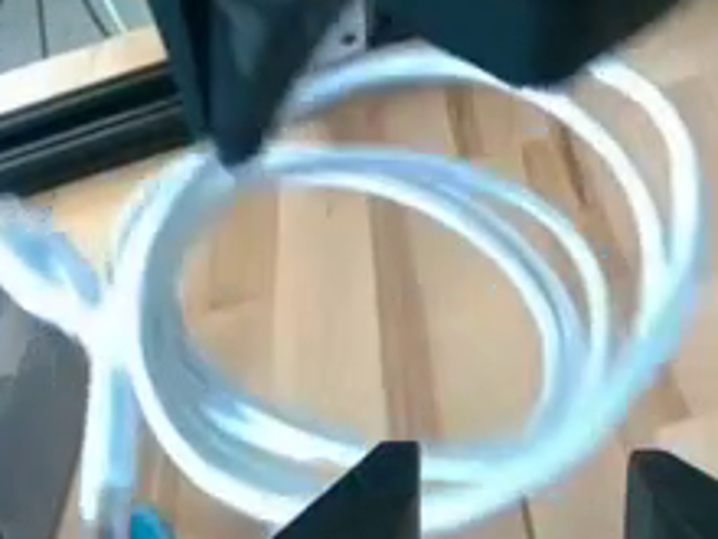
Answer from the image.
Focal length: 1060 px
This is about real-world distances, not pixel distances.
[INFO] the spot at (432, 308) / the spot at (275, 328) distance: 0.069 m
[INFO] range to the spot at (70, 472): 0.411 m
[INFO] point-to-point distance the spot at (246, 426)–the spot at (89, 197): 0.369 m
